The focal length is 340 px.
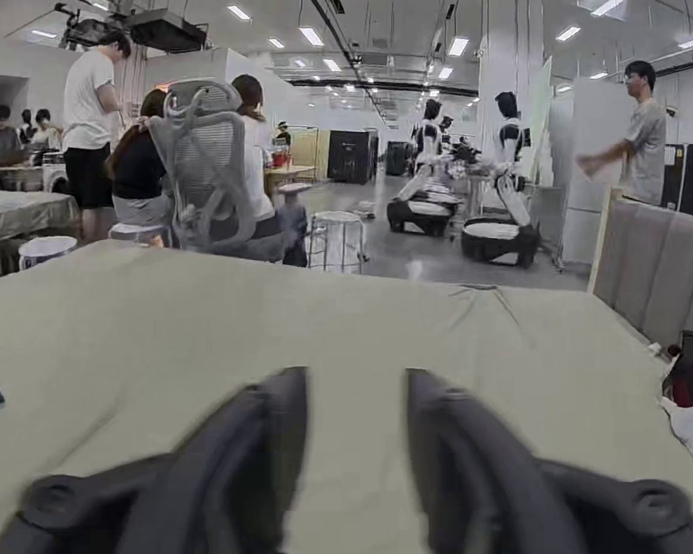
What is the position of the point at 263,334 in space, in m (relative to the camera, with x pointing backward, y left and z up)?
(-0.760, 0.185, -0.132)

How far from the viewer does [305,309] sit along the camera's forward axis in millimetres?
895

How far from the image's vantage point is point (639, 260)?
0.749m

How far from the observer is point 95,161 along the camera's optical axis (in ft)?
5.522

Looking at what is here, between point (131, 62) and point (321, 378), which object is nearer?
point (321, 378)

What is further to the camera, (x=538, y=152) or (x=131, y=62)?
(x=131, y=62)

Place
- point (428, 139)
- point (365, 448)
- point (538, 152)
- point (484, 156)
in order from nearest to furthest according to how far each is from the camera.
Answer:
point (365, 448) → point (484, 156) → point (538, 152) → point (428, 139)

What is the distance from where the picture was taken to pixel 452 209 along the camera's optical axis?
3.929 metres

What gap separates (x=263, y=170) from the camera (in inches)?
65.15

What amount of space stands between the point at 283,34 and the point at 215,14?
1680mm

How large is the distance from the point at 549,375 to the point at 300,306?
0.624 metres

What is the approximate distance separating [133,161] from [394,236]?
2678 millimetres

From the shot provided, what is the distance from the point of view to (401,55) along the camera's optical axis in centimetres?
678.6

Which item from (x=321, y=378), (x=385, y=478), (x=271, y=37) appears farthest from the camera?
(x=271, y=37)

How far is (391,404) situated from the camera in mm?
567

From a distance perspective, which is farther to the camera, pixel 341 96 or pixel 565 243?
pixel 341 96

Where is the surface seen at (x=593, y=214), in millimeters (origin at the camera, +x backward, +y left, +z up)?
(-2504, -2202, 480)

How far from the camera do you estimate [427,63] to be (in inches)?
249.96

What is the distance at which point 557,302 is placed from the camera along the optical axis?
0.965 m

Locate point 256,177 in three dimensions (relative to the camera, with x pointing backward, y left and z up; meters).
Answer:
(-1.445, 0.403, 0.432)

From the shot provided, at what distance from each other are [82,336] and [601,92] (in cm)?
356.3

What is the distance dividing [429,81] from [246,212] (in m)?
7.044

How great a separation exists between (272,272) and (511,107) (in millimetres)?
2582
